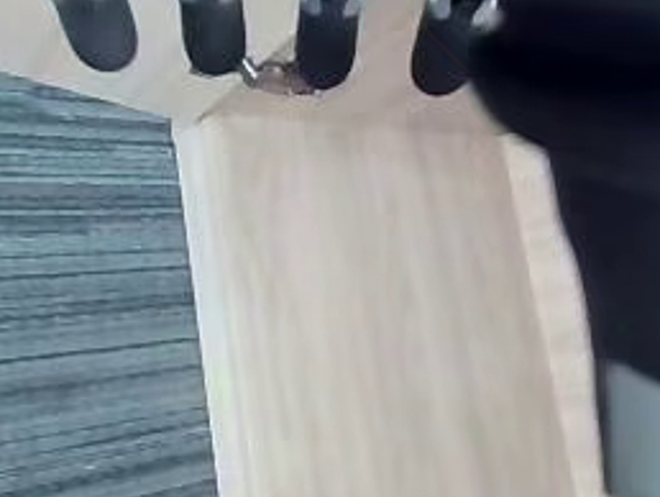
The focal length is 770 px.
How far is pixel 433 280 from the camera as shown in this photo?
2.230ft

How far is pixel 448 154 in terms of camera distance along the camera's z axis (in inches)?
27.93

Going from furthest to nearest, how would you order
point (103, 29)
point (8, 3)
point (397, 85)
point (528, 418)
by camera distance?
point (528, 418) > point (397, 85) > point (8, 3) > point (103, 29)

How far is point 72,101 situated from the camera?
0.64 m

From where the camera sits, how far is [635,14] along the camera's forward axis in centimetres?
4.7

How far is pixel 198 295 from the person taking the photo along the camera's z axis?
655 millimetres

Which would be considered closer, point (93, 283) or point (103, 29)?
point (103, 29)

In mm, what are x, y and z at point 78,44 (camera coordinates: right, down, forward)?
(-54, -44, 163)

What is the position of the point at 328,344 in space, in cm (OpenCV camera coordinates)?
(-0.1, 7.6, 62.5)

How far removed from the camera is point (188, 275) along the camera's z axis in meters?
0.66

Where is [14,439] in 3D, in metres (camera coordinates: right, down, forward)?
(-0.228, 0.136, 0.564)

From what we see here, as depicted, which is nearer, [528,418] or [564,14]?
[564,14]

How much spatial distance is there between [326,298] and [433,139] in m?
0.19

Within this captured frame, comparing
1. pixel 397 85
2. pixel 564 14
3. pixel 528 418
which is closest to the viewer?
pixel 564 14

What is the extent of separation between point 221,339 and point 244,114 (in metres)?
0.18

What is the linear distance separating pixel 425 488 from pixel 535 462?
117mm

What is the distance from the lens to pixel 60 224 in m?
0.61

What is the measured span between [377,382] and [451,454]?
0.09 meters

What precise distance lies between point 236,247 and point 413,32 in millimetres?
218

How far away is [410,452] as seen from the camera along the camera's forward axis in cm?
63.4

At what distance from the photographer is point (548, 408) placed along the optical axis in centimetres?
70.9

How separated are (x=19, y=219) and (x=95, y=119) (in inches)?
4.28
